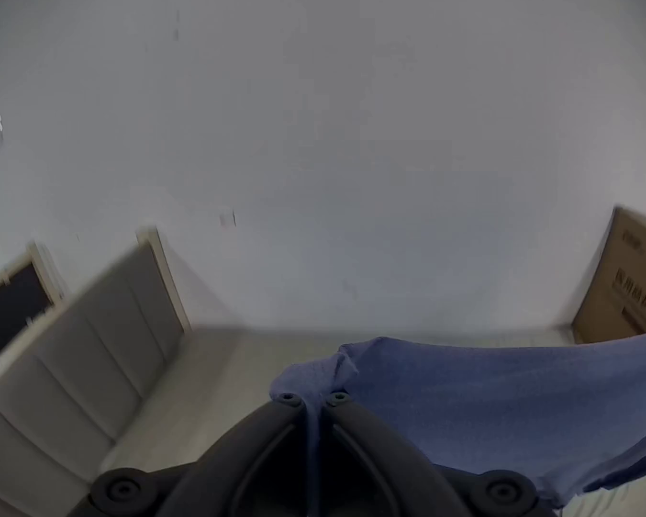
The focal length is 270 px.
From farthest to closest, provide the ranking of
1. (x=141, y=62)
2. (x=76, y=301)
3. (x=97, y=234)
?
(x=97, y=234) → (x=141, y=62) → (x=76, y=301)

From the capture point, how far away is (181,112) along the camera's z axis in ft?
1.87

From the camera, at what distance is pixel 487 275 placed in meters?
0.71

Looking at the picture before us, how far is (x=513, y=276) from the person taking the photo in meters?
0.70

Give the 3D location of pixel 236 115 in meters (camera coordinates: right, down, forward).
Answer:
(-0.205, -0.344, 0.573)

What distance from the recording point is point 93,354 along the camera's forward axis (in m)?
0.45

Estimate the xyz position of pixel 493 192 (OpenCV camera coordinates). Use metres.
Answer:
(0.438, -0.171, 0.599)

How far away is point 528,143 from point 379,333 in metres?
0.71

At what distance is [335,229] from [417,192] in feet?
0.74

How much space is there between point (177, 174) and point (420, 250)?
68.9 centimetres

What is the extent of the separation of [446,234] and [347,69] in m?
0.47

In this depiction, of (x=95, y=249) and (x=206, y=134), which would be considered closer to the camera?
(x=206, y=134)

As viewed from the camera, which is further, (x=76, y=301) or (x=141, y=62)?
(x=141, y=62)

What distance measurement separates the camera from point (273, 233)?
71.4 cm

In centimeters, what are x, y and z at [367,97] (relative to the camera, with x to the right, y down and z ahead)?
(10.1, -35.9, 53.4)

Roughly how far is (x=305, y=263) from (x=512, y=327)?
29.60 inches

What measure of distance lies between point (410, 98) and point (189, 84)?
20.95 inches

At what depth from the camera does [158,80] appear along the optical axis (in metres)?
0.53

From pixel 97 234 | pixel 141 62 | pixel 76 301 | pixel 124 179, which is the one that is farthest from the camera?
pixel 97 234

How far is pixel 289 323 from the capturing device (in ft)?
2.81

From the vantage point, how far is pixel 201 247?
75.5 cm

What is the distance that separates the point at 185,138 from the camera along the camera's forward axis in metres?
0.60

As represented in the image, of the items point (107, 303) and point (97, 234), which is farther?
point (97, 234)
